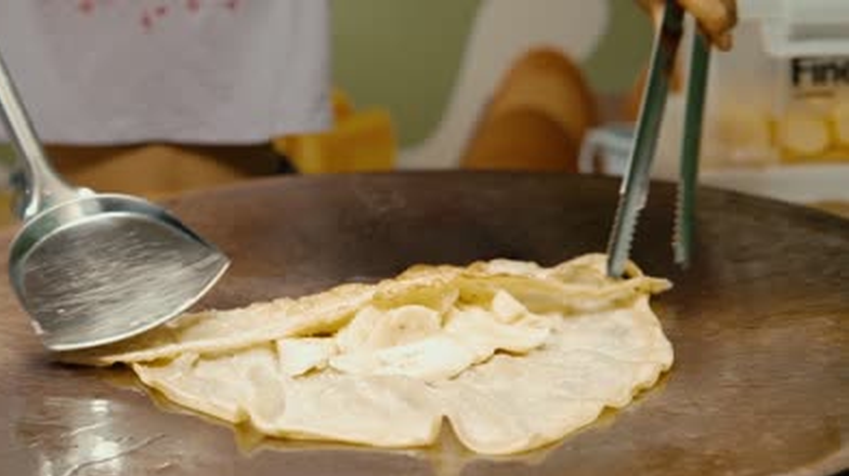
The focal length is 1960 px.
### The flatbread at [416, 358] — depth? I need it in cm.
It's 99.4 centimeters away.

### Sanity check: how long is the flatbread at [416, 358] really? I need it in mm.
310 millimeters or so.

